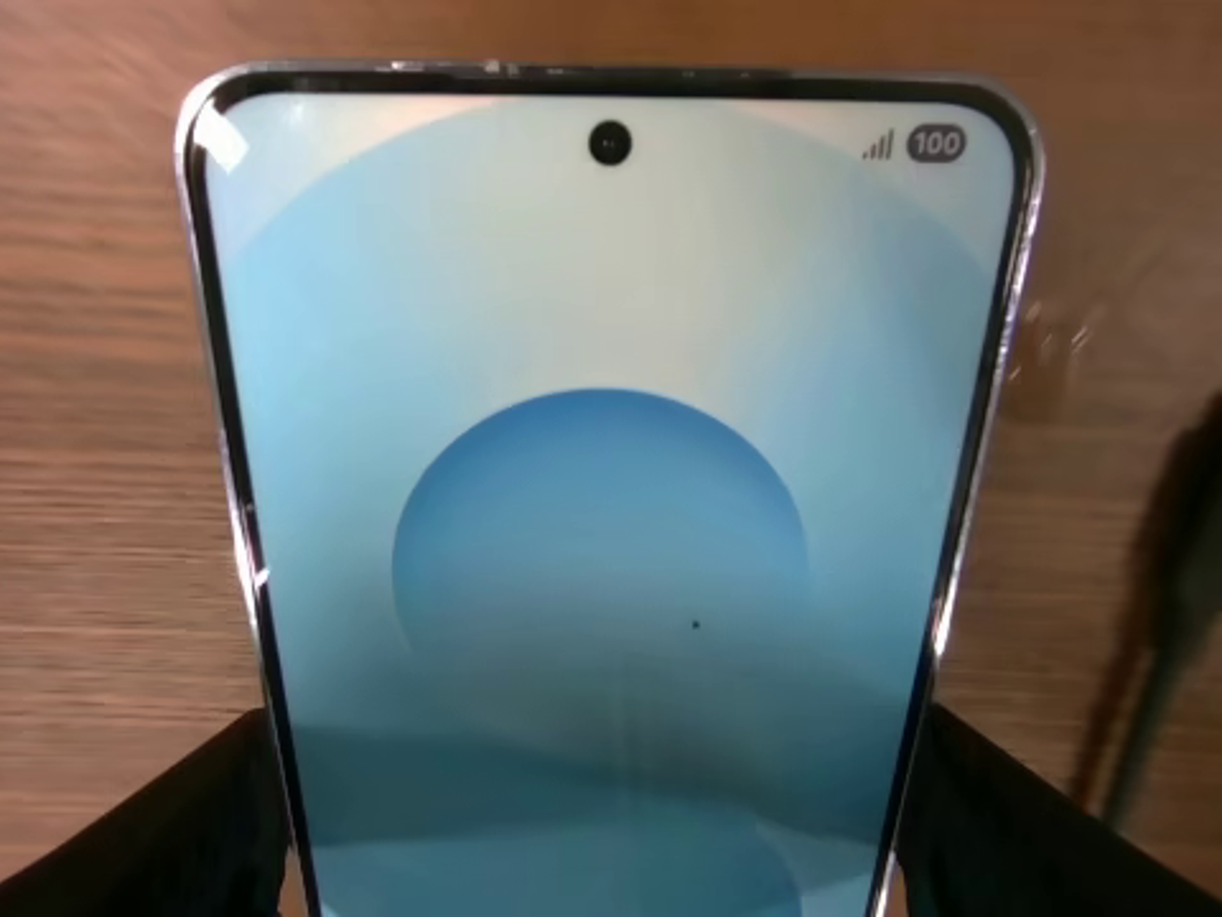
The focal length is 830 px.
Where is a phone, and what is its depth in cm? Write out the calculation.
Pixel: (612, 296)
Endpoints: (230, 489), (971, 489)
Size in pixels = 971 − 230 = 741 px
Real size ≈ 7.3 cm
Depth = focal length × real size / size in pixels = 830 × 7.3 / 741 = 8.2 cm
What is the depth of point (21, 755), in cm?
14.4
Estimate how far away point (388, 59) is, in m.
0.105
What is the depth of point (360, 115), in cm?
6.9
